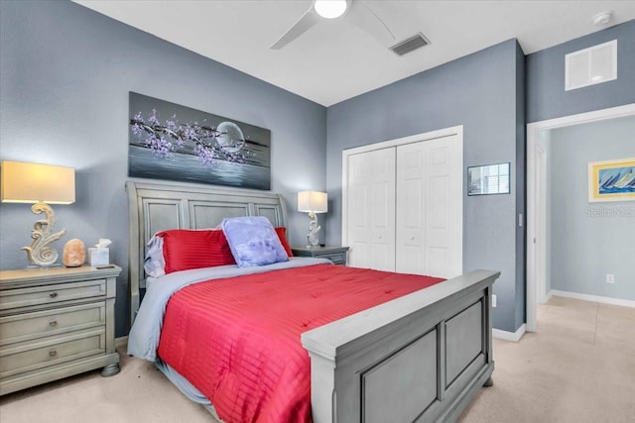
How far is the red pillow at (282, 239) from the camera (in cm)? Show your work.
Edges: (279, 226), (291, 257)
Physical span ≈ 35.0 cm
Span in the image = √((291 - 279)² + (257 - 226)²) = 33 px
Focal length ≈ 310 px
Distance = focal length × physical span / span in the image = 310 × 35.0 / 33 = 328.8 cm
